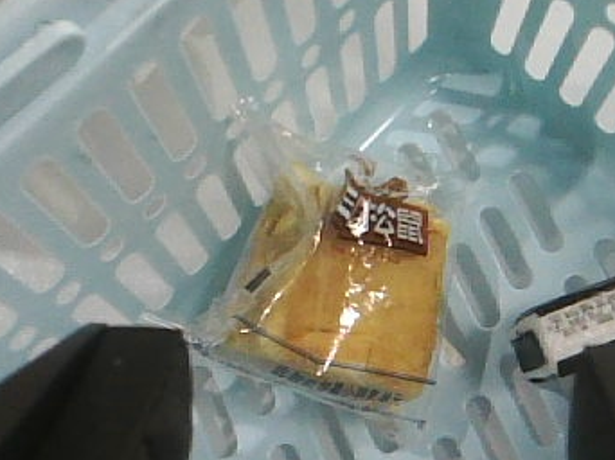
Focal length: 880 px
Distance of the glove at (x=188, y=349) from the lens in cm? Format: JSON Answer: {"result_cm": null}
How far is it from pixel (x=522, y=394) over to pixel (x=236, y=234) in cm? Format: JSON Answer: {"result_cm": 13.3}
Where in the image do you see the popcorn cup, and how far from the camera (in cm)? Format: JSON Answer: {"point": null, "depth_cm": null}
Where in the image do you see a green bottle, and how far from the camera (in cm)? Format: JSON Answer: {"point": null, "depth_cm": null}
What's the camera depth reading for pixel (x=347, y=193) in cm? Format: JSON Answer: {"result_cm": 30.9}
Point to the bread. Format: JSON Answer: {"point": [342, 297]}
